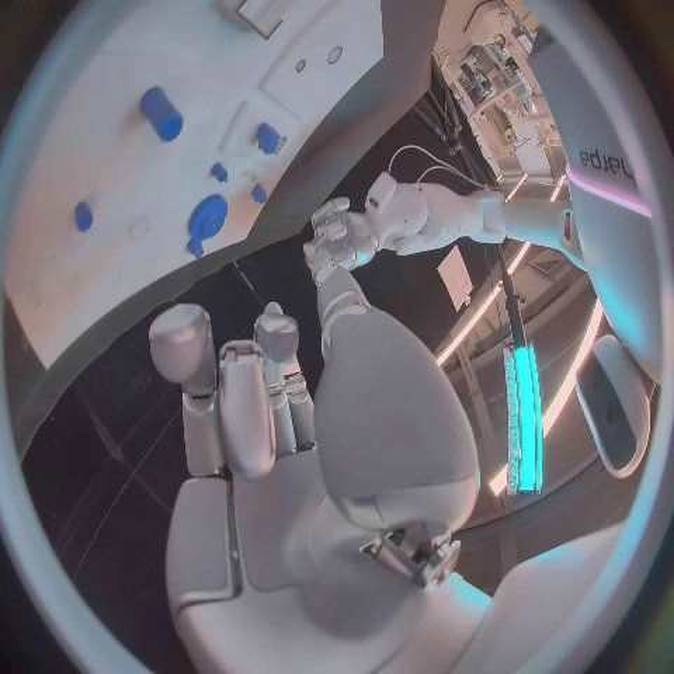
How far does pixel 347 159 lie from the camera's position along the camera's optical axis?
1.563 ft

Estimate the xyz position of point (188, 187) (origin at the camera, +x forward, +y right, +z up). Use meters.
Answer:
(0.144, -0.153, 0.127)

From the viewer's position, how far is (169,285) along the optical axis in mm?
236

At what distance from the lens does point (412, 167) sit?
0.611m

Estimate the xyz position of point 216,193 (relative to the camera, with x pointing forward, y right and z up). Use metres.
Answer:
(0.192, -0.148, 0.148)

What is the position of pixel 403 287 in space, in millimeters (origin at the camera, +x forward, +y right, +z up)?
(1034, 417, 225)

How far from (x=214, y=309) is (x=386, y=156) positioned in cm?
87.1

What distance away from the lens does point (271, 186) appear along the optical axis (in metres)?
0.298

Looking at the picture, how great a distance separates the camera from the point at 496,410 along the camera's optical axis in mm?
1954

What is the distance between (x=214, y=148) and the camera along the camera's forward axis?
5.30 inches

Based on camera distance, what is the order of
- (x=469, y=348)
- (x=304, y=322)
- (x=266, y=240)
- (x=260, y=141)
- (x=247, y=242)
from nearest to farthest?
(x=260, y=141), (x=247, y=242), (x=266, y=240), (x=304, y=322), (x=469, y=348)

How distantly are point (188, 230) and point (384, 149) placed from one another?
69.6cm

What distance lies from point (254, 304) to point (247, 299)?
4.0cm

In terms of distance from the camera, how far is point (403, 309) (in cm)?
106.0

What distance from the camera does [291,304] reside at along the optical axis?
3.199 feet

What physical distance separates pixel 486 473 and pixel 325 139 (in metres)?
2.758

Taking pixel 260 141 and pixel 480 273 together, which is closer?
pixel 260 141

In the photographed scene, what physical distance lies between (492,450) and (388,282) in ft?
6.570

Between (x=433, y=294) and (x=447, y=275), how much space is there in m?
0.143

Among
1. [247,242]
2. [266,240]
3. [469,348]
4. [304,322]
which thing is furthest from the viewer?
[469,348]

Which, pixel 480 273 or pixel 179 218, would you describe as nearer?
pixel 179 218

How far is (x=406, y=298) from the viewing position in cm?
104.8
